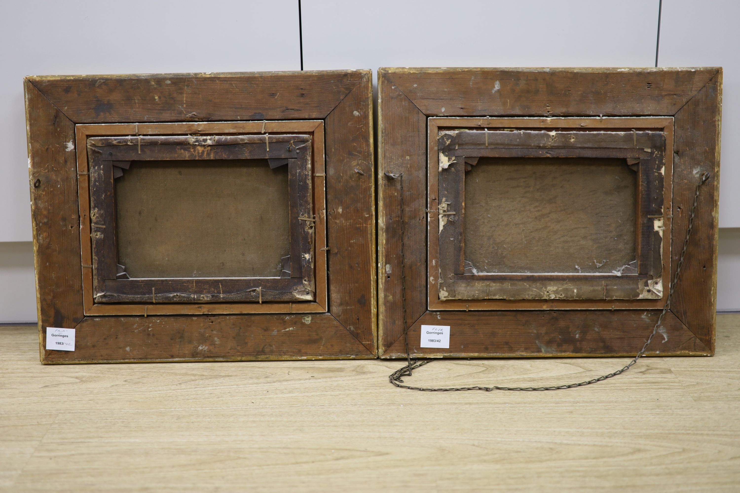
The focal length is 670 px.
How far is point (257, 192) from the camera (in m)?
0.92
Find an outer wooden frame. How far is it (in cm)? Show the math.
Location: (196, 109)
Edges: (30, 188), (374, 233)
Size in the image = √((374 − 30)² + (233 − 188)²) = 347 px
Physical size ≈ 46.6 cm
Distance = focal length × physical size ÷ size in the image = 670 × 46.6 ÷ 347 = 90.0 cm
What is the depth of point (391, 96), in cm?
89.5
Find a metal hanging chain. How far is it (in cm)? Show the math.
Location: (416, 362)
Edges: (390, 375), (676, 280)
Size in the image = √((676 − 390)² + (375 − 280)²) = 301 px
Physical size ≈ 39.5 cm
Distance = focal length × physical size ÷ size in the image = 670 × 39.5 ÷ 301 = 87.9 cm
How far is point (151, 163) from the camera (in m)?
0.92
